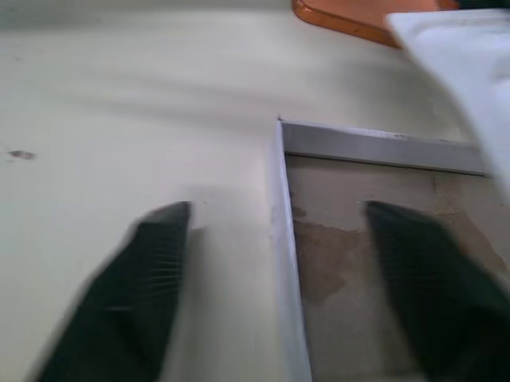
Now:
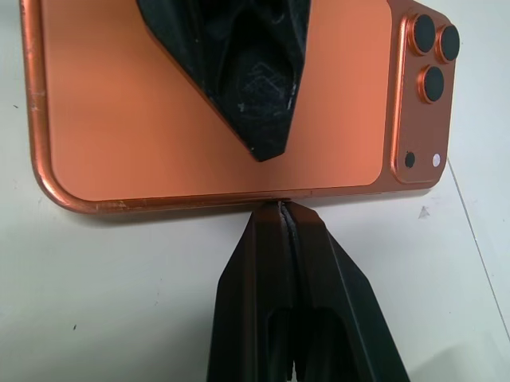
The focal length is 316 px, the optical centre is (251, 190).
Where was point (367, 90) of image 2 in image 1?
out of view
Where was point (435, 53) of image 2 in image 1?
out of view
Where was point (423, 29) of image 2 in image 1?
out of view
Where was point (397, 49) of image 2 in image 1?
out of view
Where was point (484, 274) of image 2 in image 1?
out of view
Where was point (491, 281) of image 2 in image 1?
out of view
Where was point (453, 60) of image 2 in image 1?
out of view
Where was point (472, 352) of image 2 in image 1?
out of view
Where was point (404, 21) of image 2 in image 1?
out of view
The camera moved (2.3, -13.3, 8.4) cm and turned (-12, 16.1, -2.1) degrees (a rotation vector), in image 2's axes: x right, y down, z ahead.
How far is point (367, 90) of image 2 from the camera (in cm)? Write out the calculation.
Same point in image 1: out of view, so can't triangulate
Depth by eye ≈ 11.6 cm
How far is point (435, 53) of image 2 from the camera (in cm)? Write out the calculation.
Same point in image 1: out of view, so can't triangulate
Depth by eye ≈ 12.9 cm
